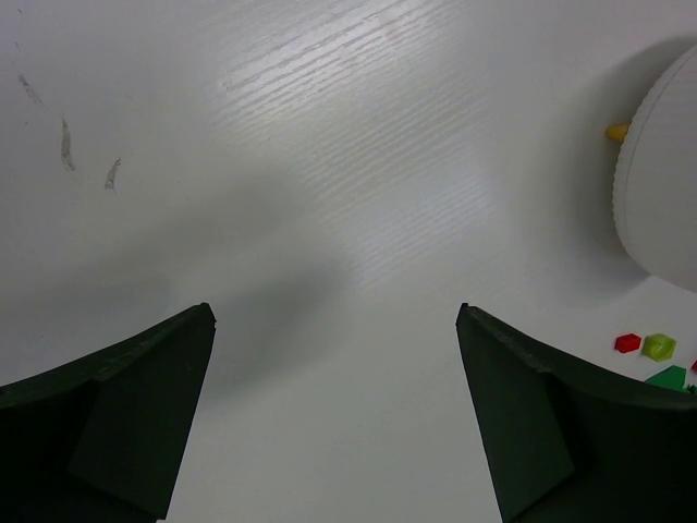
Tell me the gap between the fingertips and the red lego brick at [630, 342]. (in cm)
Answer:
around 26.4 centimetres
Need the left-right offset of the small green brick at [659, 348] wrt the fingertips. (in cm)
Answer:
right: 24.0 centimetres
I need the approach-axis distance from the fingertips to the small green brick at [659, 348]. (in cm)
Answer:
around 7.2 centimetres
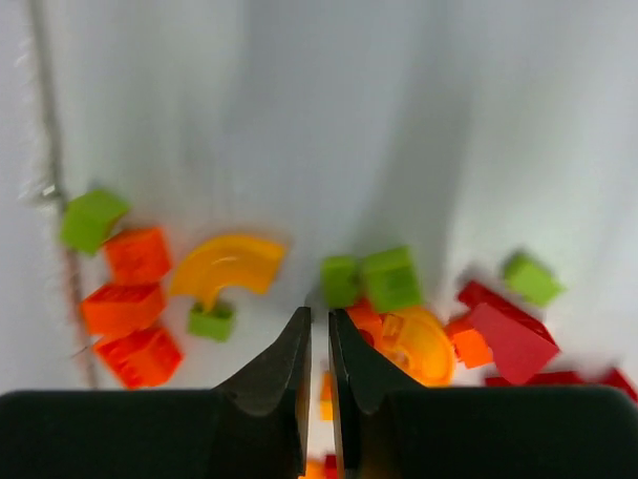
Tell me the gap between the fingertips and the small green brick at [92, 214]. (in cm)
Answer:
around 8.2 centimetres
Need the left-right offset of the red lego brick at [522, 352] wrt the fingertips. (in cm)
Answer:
right: 6.8 centimetres
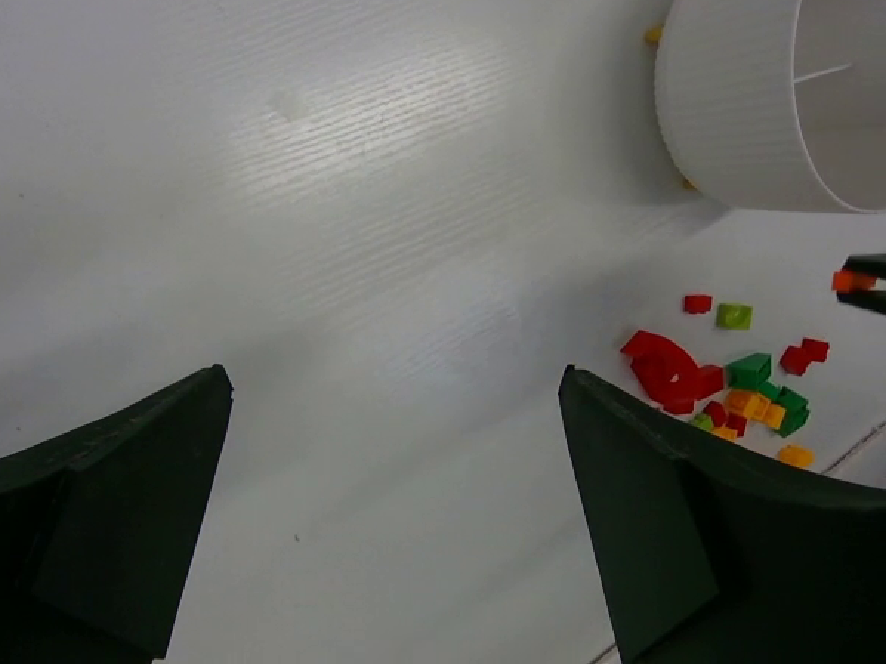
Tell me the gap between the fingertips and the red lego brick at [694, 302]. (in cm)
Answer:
around 28.4 centimetres
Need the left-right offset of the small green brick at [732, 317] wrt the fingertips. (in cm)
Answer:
right: 21.5 centimetres
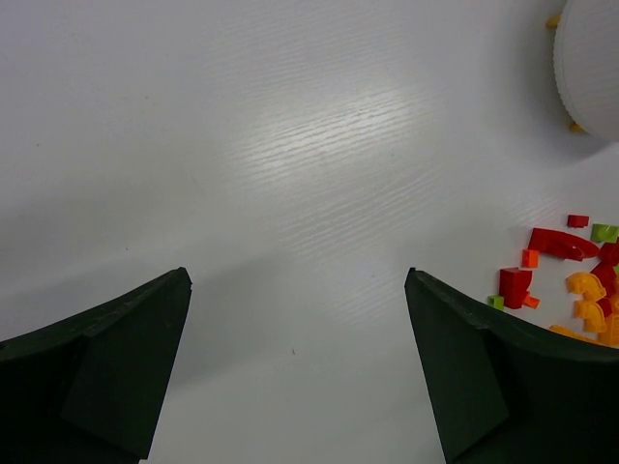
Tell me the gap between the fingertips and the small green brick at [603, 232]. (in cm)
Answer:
around 33.6 centimetres
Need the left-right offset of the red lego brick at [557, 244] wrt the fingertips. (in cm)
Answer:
right: 21.5 centimetres
